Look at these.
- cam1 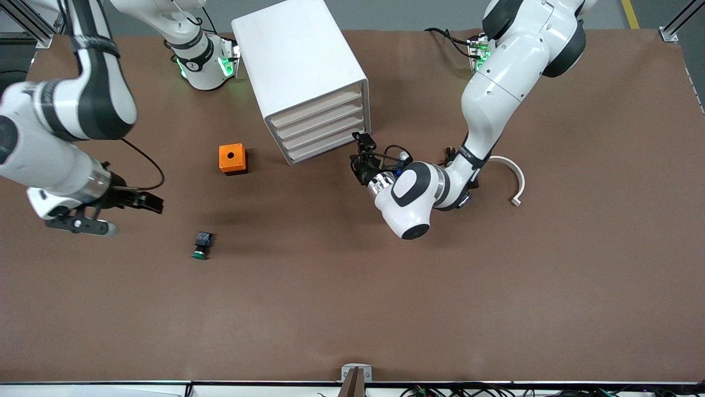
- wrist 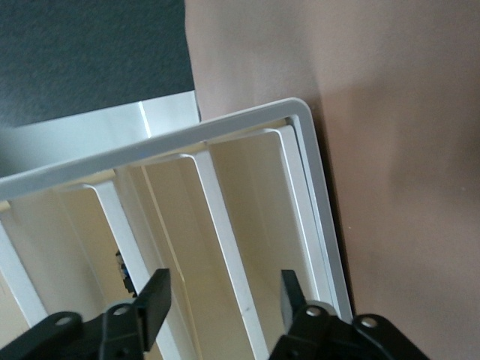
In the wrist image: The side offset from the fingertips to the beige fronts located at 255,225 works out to 2 cm to the right.
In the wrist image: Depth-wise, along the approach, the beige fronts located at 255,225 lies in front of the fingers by 9 cm.
